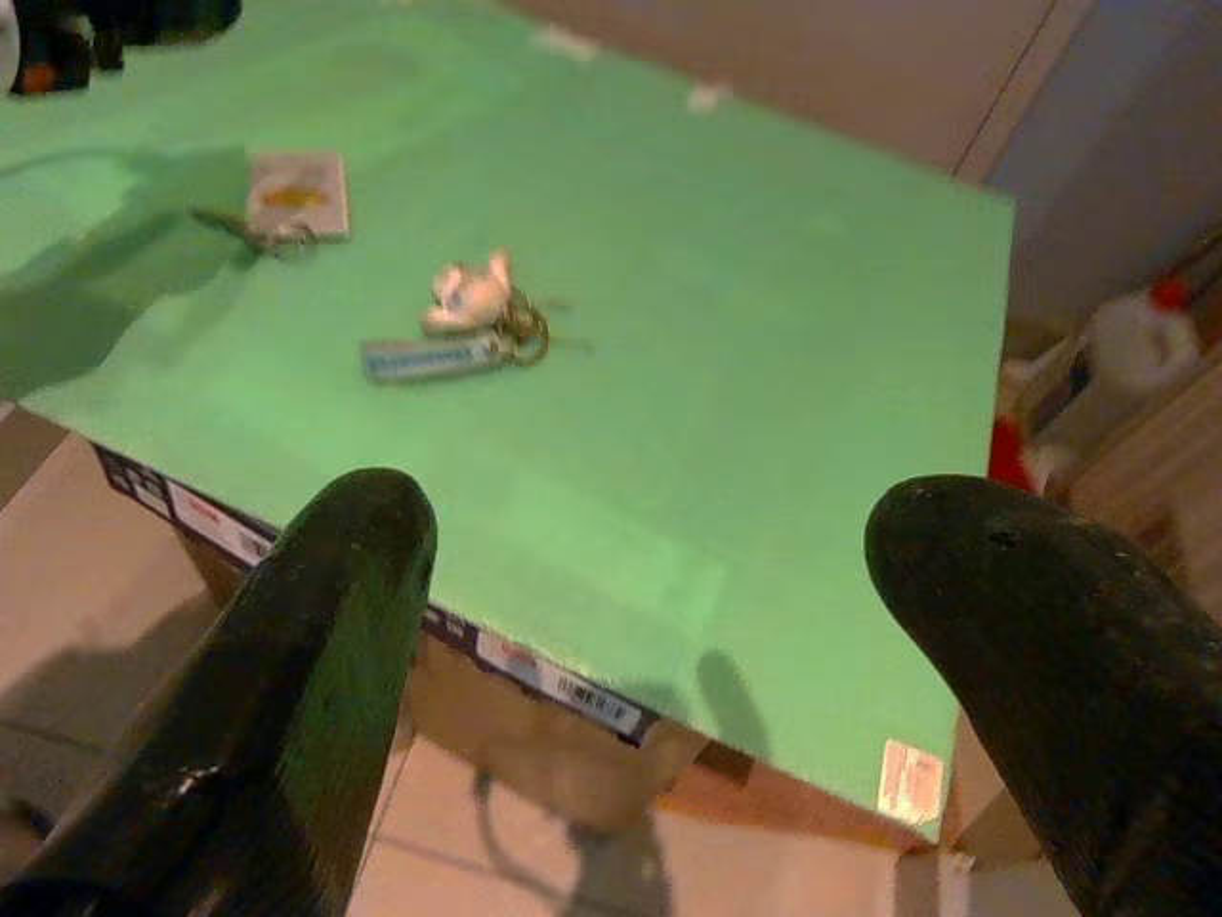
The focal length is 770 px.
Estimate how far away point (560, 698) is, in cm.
32.9
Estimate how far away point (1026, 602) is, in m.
0.073
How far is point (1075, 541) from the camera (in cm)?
7.2
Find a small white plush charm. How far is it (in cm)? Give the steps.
Location: (468, 297)
Opposite edges: (433, 301), (510, 285)
Size in the image = sqrt((510 - 433)**2 + (301 - 285)**2) = 79 px
True size ~ 3.9 cm
Depth = focal length * true size / size in the image = 770 * 3.9 / 79 = 38.0 cm
